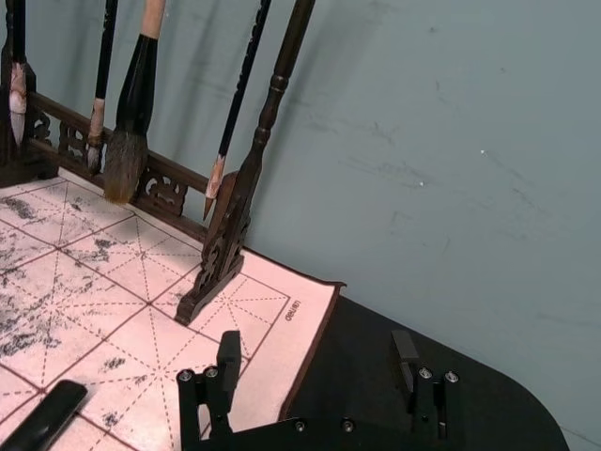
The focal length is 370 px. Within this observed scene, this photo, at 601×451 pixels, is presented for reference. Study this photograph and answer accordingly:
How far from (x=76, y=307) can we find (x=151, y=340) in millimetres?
64

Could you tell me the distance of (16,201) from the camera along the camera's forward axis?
1.205 ft

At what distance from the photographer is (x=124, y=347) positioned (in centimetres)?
26.9

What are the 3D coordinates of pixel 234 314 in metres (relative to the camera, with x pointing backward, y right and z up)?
(-0.338, -0.058, -0.081)

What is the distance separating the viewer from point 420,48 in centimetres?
33.4

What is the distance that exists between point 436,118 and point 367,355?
23.4cm

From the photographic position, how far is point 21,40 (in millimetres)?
309

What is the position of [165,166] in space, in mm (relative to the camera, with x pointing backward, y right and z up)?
(-319, -115, 51)

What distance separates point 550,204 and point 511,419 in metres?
0.20

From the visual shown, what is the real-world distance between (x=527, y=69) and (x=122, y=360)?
40.2 cm

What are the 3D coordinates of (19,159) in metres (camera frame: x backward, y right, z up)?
(-0.376, -0.287, 0.068)

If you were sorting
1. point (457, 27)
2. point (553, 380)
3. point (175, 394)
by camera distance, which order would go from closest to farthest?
point (175, 394) < point (457, 27) < point (553, 380)

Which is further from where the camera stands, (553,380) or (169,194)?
(553,380)

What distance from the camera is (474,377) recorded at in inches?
14.82

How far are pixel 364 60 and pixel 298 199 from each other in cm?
15.6

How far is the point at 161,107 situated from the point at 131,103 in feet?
0.49

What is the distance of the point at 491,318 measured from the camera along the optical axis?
1.307 ft

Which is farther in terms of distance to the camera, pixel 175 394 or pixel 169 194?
pixel 169 194

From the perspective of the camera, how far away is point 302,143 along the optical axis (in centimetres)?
39.1

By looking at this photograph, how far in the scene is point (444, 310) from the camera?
0.41 meters

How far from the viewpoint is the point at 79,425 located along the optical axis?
0.21m

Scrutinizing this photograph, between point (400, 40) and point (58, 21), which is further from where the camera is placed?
point (58, 21)

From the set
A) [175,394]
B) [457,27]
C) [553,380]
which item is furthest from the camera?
[553,380]
